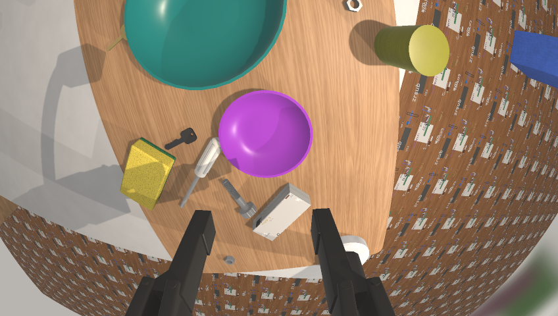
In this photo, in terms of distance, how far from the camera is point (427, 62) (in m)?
0.17

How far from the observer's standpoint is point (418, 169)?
1193mm

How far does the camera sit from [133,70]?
0.24m

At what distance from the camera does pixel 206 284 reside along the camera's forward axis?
167.4 centimetres

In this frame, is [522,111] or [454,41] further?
[522,111]

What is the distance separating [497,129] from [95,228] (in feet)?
6.51

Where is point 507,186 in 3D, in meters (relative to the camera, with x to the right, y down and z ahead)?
(1.918, 0.241, 1.303)

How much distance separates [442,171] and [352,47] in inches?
53.33

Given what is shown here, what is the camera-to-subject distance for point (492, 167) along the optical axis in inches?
47.52

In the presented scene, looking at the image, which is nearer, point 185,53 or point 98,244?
point 185,53

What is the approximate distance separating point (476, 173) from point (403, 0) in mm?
1612

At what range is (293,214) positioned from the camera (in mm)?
315

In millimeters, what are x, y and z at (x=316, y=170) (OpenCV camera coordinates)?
(50, 16, 311)

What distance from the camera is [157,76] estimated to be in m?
0.20

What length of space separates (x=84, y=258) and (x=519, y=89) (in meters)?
3.93

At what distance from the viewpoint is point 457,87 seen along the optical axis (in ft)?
3.17

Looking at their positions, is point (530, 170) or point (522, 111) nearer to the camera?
point (522, 111)
